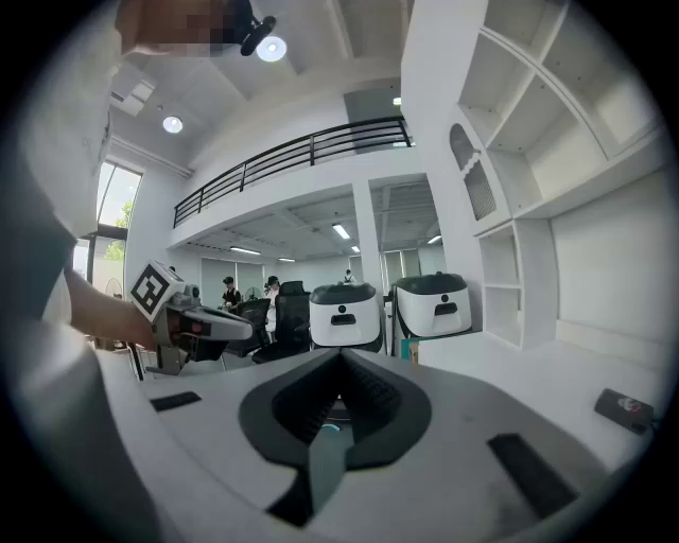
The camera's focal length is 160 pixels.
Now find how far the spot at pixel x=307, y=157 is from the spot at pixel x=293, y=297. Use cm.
Looks like 237.1 cm.
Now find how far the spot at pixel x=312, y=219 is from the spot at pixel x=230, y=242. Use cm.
Looks like 281.6 cm.
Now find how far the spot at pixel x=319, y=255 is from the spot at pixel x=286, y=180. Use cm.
Looks like 419.2 cm.
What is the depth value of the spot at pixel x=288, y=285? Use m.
The spot at pixel x=288, y=285 sits about 1.909 m away.
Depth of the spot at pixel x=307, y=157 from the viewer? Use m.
Maybe 2.469 m.
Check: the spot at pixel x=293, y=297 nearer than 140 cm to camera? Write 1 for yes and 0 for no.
0
